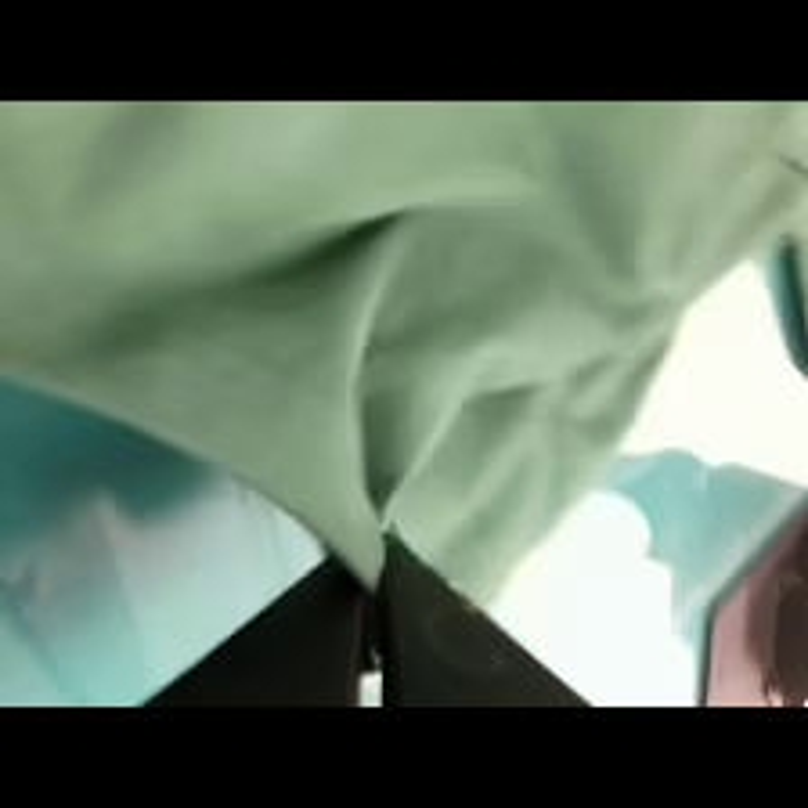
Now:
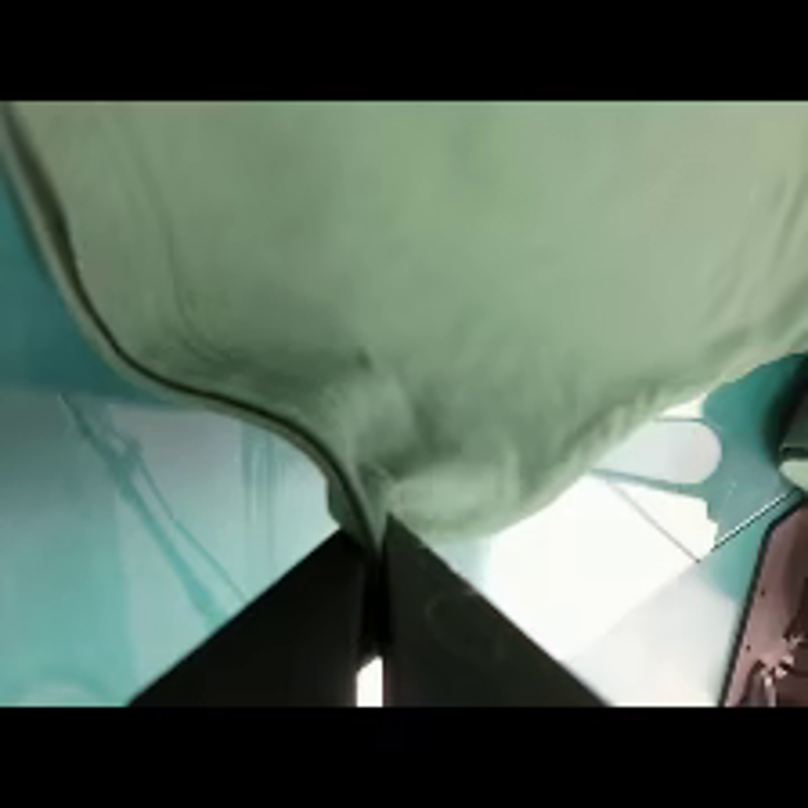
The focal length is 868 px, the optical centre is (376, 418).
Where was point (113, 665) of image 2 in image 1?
out of view
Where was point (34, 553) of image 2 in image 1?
out of view
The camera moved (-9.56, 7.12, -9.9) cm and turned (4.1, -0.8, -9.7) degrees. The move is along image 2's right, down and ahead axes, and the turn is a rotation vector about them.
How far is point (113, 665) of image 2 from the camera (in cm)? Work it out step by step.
Match in image 1: out of view, so can't triangulate
Depth ~ 24.3 cm
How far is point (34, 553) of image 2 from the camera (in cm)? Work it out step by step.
Match in image 1: out of view, so can't triangulate
Depth ~ 21.6 cm
